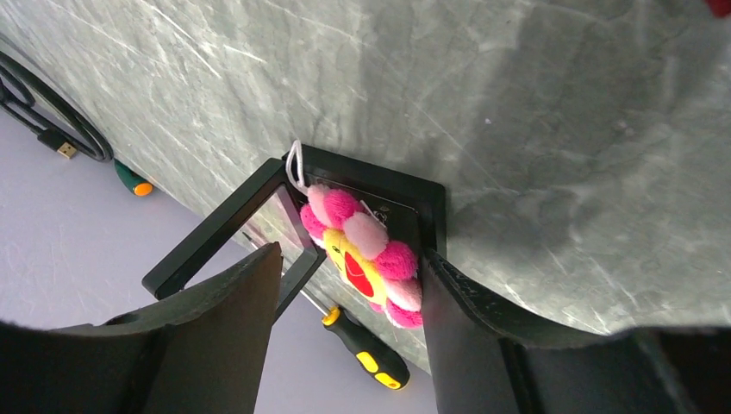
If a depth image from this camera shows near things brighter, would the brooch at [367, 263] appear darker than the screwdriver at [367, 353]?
No
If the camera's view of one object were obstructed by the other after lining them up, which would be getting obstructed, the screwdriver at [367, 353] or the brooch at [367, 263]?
The screwdriver
